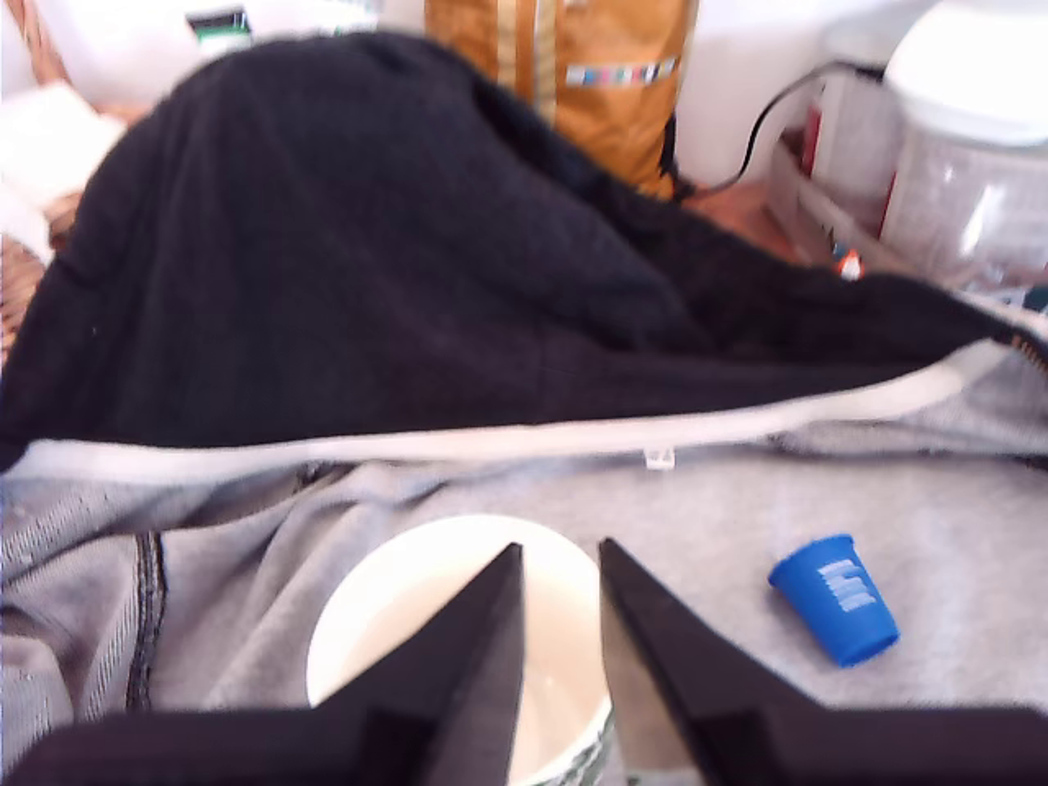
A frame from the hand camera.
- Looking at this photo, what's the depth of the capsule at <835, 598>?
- Roughly 24.8 cm.
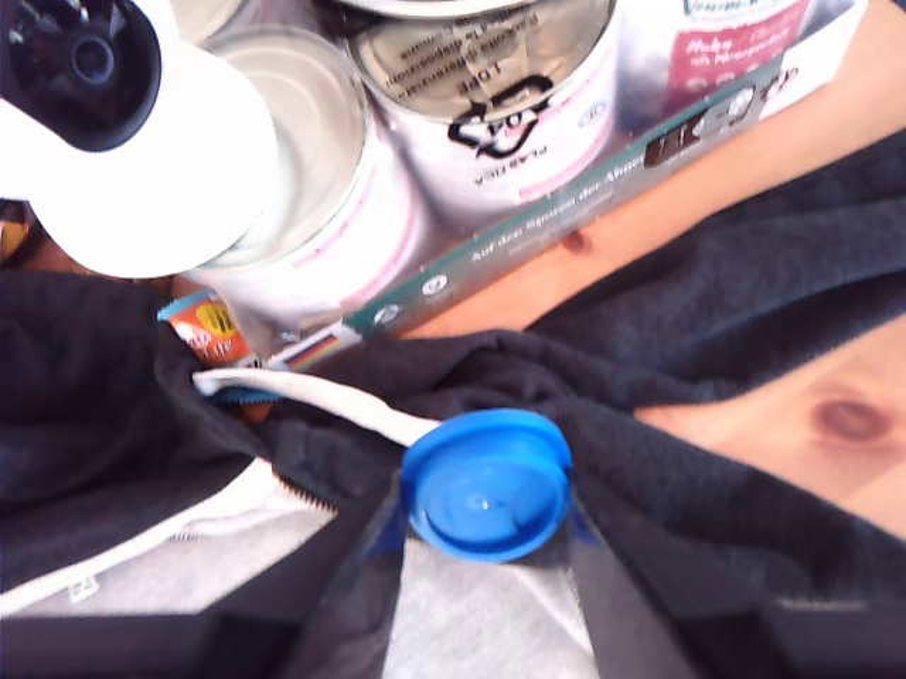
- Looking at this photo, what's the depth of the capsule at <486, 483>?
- Roughly 11.3 cm.
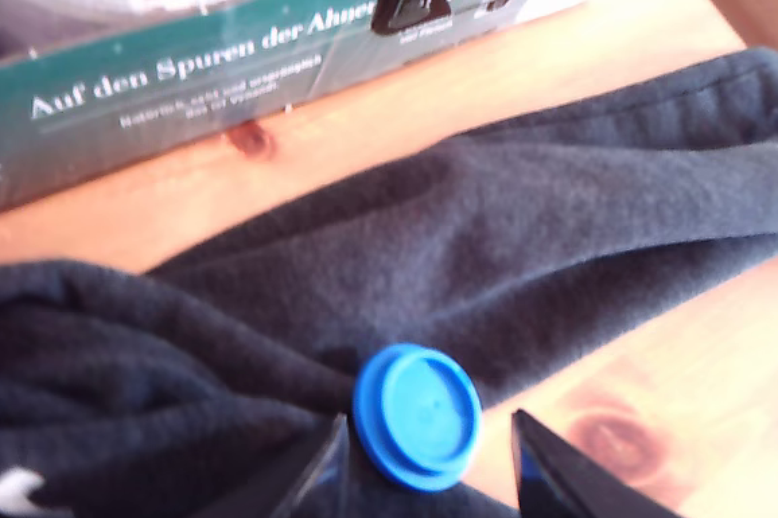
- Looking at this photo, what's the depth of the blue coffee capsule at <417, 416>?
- Roughly 13.9 cm.
